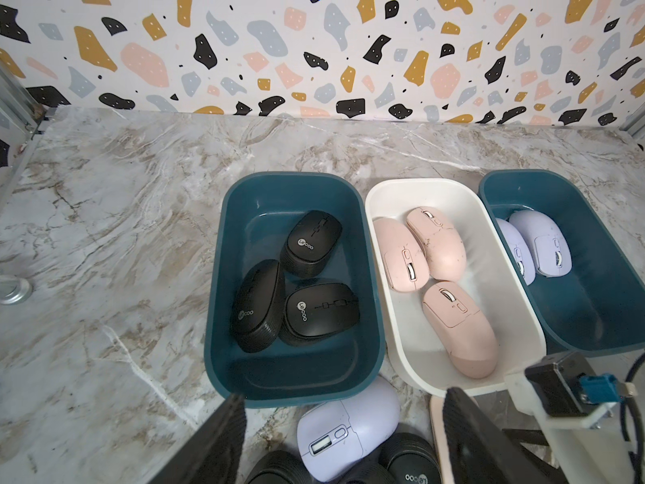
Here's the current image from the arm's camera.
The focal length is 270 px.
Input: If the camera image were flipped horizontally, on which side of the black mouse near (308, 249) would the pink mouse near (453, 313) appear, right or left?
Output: left
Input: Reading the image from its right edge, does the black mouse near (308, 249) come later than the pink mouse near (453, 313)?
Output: yes
